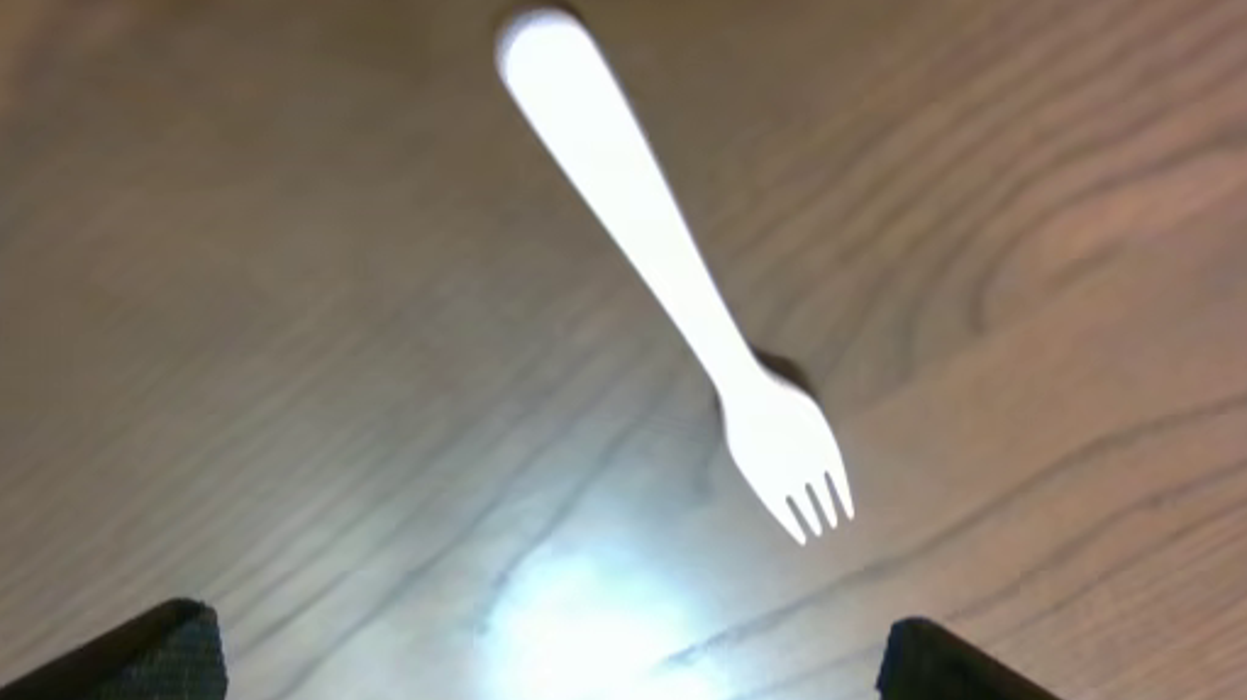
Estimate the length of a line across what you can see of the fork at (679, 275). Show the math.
Physical size ≈ 16.0 cm
Endpoints: (520, 14), (833, 526)
Apparent size = √((833 - 520)² + (526 - 14)²) = 600 px
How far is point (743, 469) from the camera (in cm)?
21.8
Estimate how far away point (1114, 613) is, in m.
0.242
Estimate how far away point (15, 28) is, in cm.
17.6
